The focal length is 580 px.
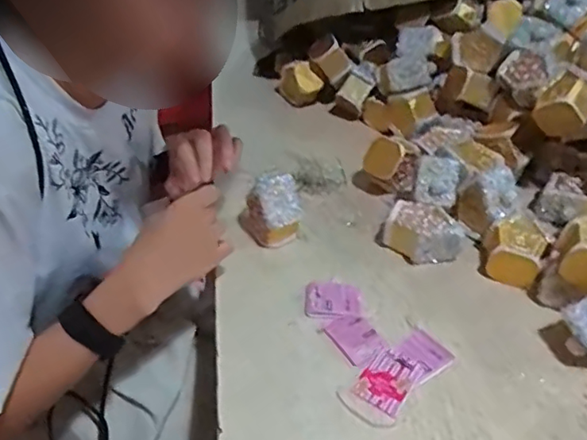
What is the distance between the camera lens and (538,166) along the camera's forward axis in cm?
77.5

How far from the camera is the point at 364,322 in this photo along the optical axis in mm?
602

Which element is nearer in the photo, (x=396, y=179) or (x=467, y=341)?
(x=467, y=341)

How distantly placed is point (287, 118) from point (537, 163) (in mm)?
389

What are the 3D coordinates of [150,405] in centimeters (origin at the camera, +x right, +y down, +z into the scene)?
(-17.1, 22.1, 69.3)

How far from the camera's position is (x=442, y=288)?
64.7cm

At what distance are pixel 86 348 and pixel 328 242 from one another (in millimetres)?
291

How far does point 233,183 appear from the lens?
783 mm

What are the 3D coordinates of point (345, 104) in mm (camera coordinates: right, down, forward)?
(80, -178, 894)

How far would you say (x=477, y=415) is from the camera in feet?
1.722

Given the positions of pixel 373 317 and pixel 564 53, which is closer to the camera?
pixel 373 317

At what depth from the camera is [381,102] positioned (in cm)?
86.8

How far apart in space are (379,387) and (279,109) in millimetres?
554

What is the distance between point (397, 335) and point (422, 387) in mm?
62

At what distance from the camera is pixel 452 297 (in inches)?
25.17

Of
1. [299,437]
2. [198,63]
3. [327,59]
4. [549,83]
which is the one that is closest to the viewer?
[299,437]

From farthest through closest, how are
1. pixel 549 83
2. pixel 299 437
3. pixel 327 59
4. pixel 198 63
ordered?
pixel 327 59
pixel 549 83
pixel 198 63
pixel 299 437

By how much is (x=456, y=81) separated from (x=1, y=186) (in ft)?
2.086

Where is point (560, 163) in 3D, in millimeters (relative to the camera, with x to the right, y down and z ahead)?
(342, -73, 759)

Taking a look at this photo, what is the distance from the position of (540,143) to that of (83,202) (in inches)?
22.44

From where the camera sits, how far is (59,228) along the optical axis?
0.536 meters

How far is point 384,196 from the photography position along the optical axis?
0.763m

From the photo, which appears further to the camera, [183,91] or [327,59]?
[327,59]
